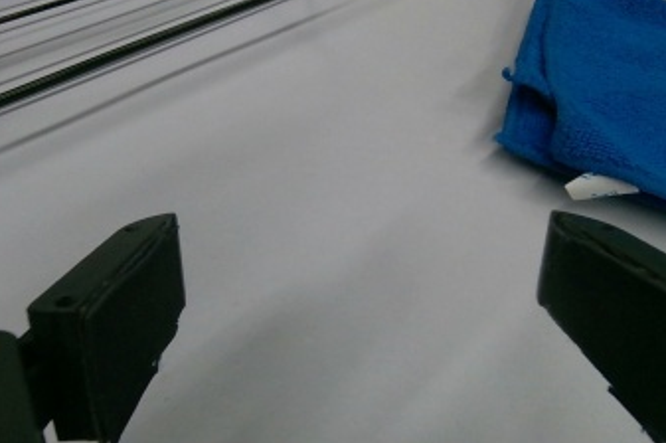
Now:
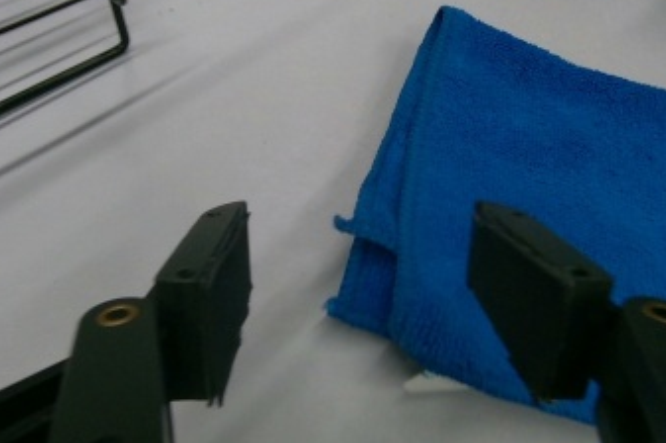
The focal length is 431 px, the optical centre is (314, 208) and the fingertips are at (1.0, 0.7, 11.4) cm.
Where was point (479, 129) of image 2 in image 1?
[597, 41]
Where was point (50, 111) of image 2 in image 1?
[254, 19]
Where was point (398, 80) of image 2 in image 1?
[520, 16]
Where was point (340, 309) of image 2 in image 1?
[506, 140]
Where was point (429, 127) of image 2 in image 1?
[558, 34]
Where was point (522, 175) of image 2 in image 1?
[638, 72]
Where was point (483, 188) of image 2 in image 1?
[607, 77]
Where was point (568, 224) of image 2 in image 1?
out of view
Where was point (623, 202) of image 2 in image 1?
out of view
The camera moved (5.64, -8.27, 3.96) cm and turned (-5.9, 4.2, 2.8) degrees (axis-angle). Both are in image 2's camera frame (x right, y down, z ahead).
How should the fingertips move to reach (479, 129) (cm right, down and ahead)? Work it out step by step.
Same point in image 1: (597, 41)
Lens distortion: small
Without the rotation = (597, 41) rotated by (5.9, -4.2, -2.8) degrees = (556, -17)
Parallax in y = -17 - 129 = -146 px
Pixels from centre = -17 - 208 = -225 px
Depth = (focal length · move down - pixels from centre · move ahead) / parallax = (431 · (-8.27) - (-225) · 3.96) / (-146) = (-3564.37 - (-891)) / (-146) = -2673.37 / (-146) = 18.3 cm
Right of the camera = (x - centre x) · depth / focal length = (479 - 314) · 18.3 / 431 = 7.0 cm
Down from the camera = (y - centre y) · depth / focal length = (129 - 208) · 18.3 / 431 = -3.4 cm
From the fingertips = (right, down, depth) - fingertips = (7.0, -3.4, 18.3) - (1.0, 0.7, 11.4) = (6.0, -4.1, 6.9) cm
Between the fingers? no
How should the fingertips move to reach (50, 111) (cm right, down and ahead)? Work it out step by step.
Same point in image 1: (254, 19)
Lens distortion: small
Without the rotation = (254, 19) rotated by (5.9, -4.2, -2.8) degrees = (206, -36)
Parallax in x = 206 - 50 = 156 px
Pixels from centre = 206 - 314 = -108 px
Depth = (focal length · move right - pixels from centre · move ahead) / parallax = (431 · 5.64 - (-108) · 3.96) / 156 = (2430.84 - (-427.68)) / 156 = 2858.52 / 156 = 18.3 cm
Right of the camera ≈ -11.4 cm
Down from the camera ≈ -4.1 cm
From the fingertips = (right, down, depth) - fingertips = (-11.4, -4.1, 18.3) - (1.0, 0.7, 11.4) = (-12.4, -4.8, 6.9) cm
Between the fingers? no
